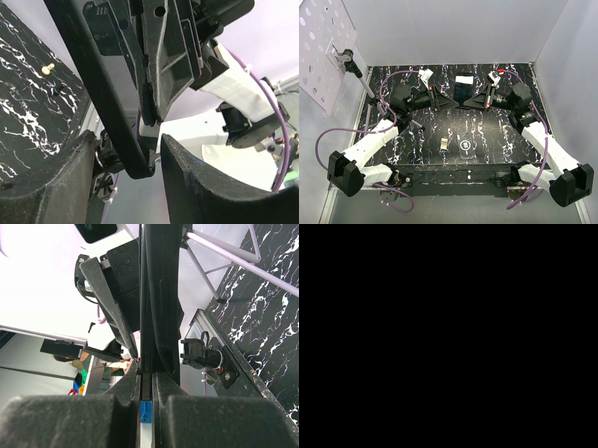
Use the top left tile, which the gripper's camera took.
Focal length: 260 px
From the fingertips, the distance to the phone at pixel x=75, y=38 comes to 6.8 centimetres.
